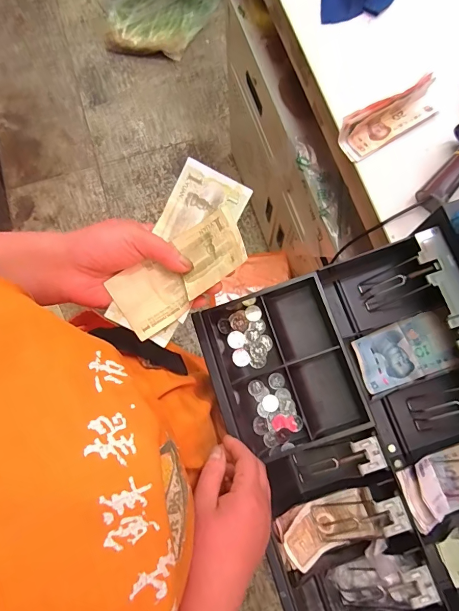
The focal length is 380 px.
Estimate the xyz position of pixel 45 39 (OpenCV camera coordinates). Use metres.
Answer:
(-0.813, -1.177, 1.696)

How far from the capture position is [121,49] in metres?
1.656

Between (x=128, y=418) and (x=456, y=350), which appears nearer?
(x=128, y=418)

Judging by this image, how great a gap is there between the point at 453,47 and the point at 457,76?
0.180ft

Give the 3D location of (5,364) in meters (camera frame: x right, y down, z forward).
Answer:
(-0.109, 0.029, 0.189)

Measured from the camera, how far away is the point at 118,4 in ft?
5.190

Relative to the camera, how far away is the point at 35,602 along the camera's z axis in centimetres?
15.4

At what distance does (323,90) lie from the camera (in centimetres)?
57.3

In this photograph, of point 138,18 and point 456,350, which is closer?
point 456,350

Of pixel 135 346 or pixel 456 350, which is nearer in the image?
pixel 135 346

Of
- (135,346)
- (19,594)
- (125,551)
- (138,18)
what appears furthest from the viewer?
(138,18)

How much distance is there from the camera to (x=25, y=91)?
1.659 metres

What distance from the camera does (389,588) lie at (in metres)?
0.384

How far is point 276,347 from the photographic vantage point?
45.5cm

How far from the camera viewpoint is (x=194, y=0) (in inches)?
61.69

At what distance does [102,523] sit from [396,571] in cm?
34.0

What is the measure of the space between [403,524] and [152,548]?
0.298 meters

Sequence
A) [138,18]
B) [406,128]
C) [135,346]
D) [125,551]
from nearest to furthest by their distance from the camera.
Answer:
[125,551]
[135,346]
[406,128]
[138,18]

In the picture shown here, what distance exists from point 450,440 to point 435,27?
0.621m

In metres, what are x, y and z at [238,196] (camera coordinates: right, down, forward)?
(0.008, -0.094, 0.324)

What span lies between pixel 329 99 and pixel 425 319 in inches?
14.09

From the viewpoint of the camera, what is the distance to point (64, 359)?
214mm

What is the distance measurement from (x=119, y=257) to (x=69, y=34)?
1.866m
